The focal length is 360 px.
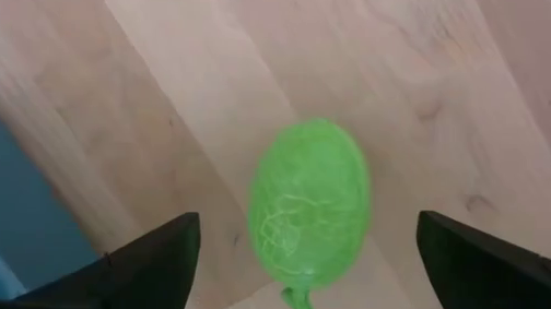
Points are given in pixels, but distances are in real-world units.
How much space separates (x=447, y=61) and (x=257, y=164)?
99 mm

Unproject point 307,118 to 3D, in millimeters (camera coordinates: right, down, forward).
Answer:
(15, -17, 165)

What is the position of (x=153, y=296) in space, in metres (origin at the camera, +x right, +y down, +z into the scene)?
(-0.026, 0.030, 0.073)

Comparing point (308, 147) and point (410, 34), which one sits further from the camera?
point (410, 34)

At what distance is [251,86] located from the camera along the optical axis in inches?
6.39

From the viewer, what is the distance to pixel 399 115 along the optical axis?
0.541 feet

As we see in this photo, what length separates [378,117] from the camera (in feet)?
0.54

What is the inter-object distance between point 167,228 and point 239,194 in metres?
0.08

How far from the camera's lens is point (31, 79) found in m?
0.16

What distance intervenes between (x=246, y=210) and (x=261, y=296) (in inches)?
1.82

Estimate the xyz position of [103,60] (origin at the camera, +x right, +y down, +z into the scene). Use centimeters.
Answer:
(-7.8, -4.2, 16.0)

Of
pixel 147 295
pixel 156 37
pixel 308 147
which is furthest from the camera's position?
pixel 156 37

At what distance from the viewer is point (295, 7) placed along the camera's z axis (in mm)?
158

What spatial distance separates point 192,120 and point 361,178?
0.08 meters

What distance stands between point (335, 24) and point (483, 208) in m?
0.11

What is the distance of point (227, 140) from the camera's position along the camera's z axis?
16.6 cm

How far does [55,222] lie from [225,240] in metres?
0.07

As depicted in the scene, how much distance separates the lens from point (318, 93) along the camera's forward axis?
0.16 m

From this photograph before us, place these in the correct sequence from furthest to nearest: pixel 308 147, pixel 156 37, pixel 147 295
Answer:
pixel 156 37 → pixel 308 147 → pixel 147 295

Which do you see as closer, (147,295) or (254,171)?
(147,295)

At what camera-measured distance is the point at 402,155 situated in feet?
0.55

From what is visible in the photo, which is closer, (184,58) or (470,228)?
(470,228)

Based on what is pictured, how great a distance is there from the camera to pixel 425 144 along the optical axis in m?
0.17
